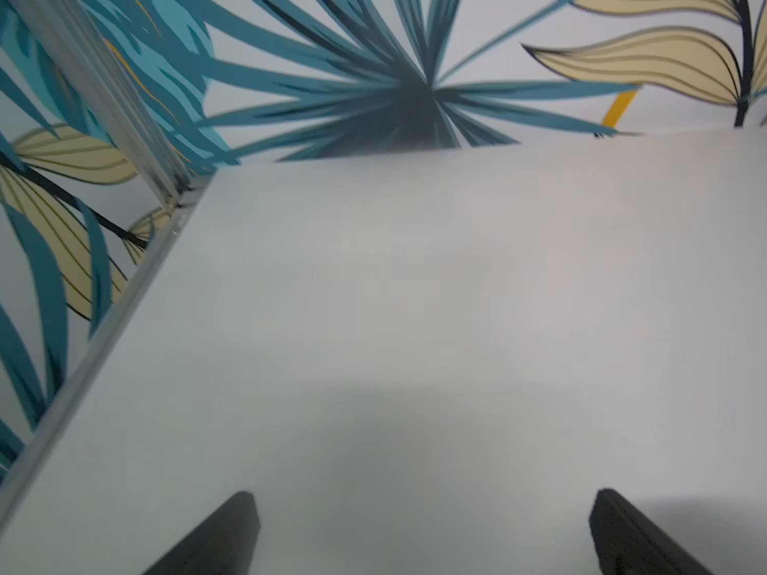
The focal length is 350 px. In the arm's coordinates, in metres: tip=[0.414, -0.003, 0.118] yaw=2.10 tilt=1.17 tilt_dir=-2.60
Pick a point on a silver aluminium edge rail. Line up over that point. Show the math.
Silver aluminium edge rail: at (89, 354)
Where the gripper would land: (430, 554)
Offset right in the image ≈ -0.274 m
Offset up in the image ≈ 0.131 m
Image right, in the arm's axes = (cos(yaw), sin(yaw)) = (cos(2.10), sin(2.10)) = (-0.505, 0.863)
Image up, in the arm's axes = (-sin(yaw), cos(yaw)) = (-0.863, -0.505)
Move = offset right * image right + offset up * image up = -0.274 * (-0.505, 0.863) + 0.131 * (-0.863, -0.505) = (0.025, -0.303) m
Goal = tip + move = (0.414, -0.003) + (0.025, -0.303) = (0.439, -0.306) m
Distance to move = sqrt(0.025^2 + (-0.303)^2) = 0.304 m
Lined up before the move (within 0.02 m)? 0.304 >= 0.02, so no
